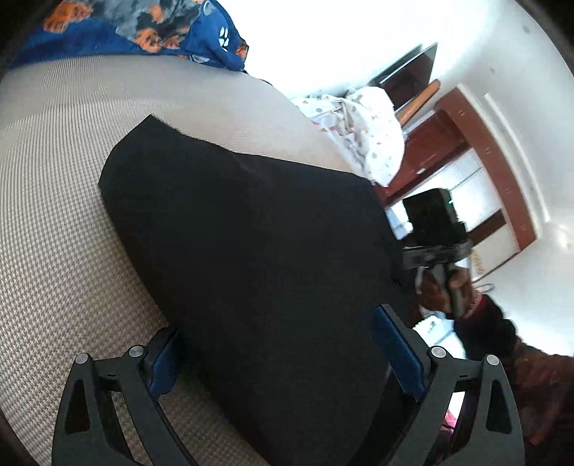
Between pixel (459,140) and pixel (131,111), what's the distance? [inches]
I'd say 188.4 in.

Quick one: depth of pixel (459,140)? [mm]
Its depth is about 2929 mm.

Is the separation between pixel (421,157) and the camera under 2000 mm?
no

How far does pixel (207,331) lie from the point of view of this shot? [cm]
9.8 cm, roughly.

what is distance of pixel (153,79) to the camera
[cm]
Its depth is about 19.0 cm.

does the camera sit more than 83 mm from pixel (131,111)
yes

